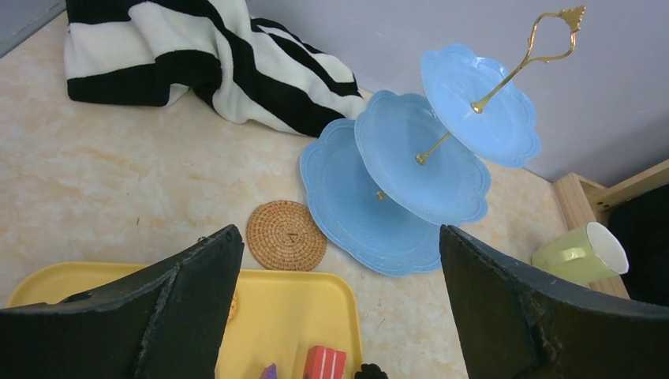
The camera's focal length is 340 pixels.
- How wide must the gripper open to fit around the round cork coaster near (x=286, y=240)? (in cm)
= 9.5
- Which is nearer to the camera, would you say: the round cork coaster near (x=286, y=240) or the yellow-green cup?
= round cork coaster
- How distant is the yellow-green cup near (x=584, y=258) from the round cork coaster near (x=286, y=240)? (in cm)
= 43.0
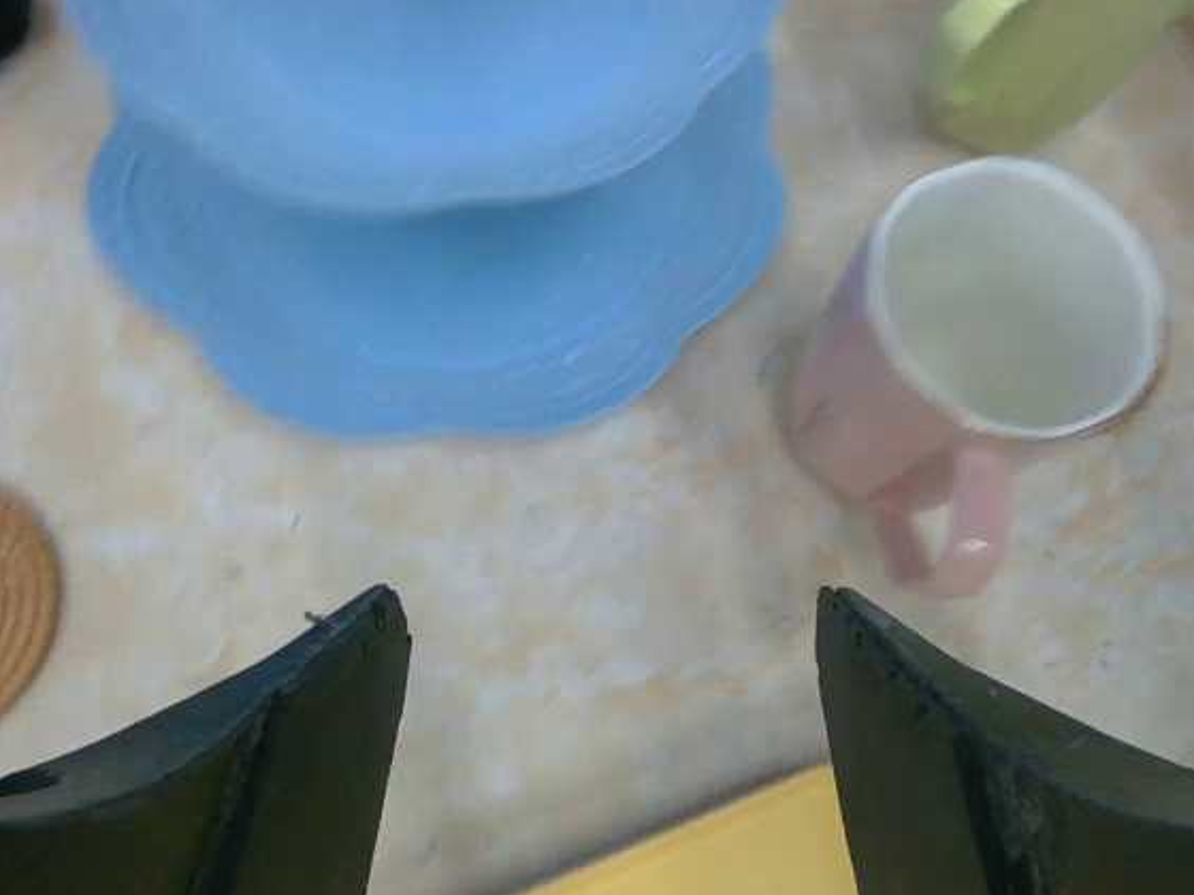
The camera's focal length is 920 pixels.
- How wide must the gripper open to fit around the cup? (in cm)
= 7.2
